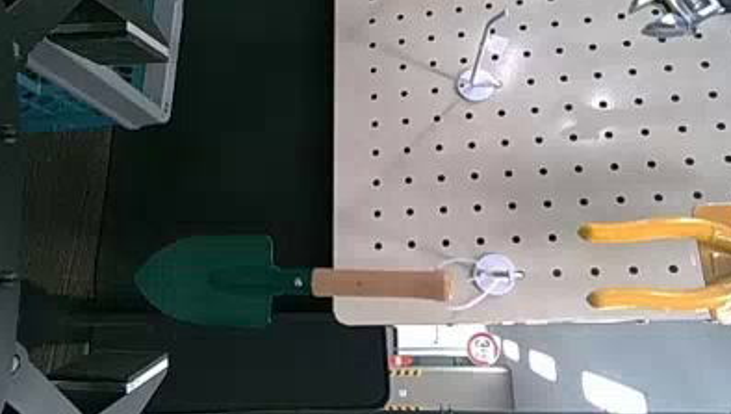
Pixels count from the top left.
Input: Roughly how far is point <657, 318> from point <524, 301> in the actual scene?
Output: 102 mm
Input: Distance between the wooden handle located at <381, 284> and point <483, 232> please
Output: 127 mm
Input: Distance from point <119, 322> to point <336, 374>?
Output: 211 mm
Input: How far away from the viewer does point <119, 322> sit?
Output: 376 mm
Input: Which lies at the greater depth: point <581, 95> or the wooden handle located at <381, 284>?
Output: Point <581, 95>
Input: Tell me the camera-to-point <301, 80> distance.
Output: 424 mm
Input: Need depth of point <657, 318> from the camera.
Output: 311 mm
